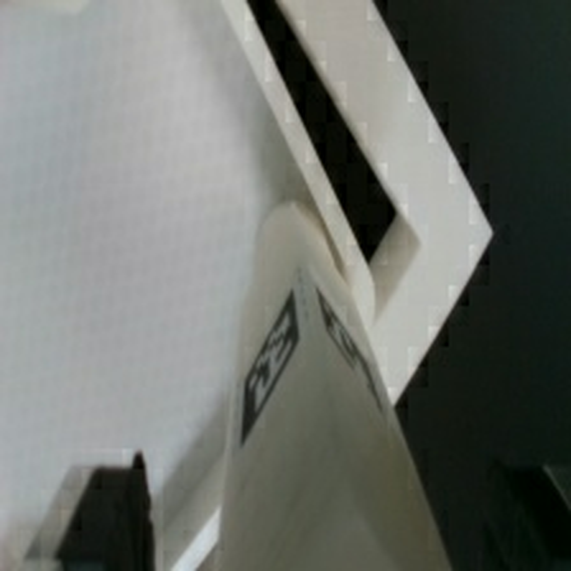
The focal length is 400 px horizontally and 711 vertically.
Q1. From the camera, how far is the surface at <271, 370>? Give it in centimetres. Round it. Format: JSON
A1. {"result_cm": 10}

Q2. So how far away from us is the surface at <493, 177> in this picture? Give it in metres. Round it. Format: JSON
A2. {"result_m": 0.18}

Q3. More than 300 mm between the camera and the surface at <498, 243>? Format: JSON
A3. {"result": false}

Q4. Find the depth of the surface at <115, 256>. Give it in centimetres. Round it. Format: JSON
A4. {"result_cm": 17}

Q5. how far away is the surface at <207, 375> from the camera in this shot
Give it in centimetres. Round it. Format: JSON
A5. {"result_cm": 19}

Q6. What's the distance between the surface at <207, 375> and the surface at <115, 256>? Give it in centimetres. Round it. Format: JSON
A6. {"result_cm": 5}

